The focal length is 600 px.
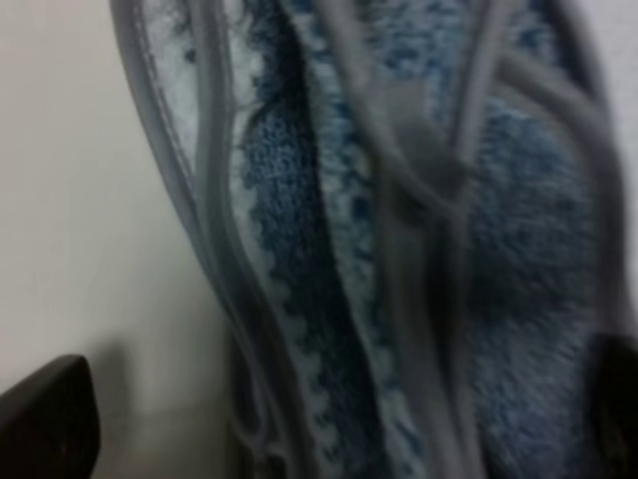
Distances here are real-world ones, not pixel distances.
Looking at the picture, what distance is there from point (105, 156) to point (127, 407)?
0.202ft

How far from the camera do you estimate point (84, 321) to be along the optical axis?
0.144 m

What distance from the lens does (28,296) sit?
139mm

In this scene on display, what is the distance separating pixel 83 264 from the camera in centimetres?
14.3

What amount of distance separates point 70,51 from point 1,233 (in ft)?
0.140

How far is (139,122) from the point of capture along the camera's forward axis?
0.470 feet

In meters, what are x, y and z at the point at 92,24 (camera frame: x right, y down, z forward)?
(-0.052, -0.049, 0.137)

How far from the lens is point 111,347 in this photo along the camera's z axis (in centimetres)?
14.7

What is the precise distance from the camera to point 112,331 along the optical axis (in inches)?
5.78

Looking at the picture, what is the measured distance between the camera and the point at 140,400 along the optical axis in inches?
5.97

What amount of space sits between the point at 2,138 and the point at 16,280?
0.032m

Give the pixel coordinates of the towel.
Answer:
[215,249]

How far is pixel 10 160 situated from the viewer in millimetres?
132

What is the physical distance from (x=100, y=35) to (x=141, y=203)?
0.127ft

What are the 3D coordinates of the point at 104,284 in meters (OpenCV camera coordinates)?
(-0.052, 0.010, 0.145)
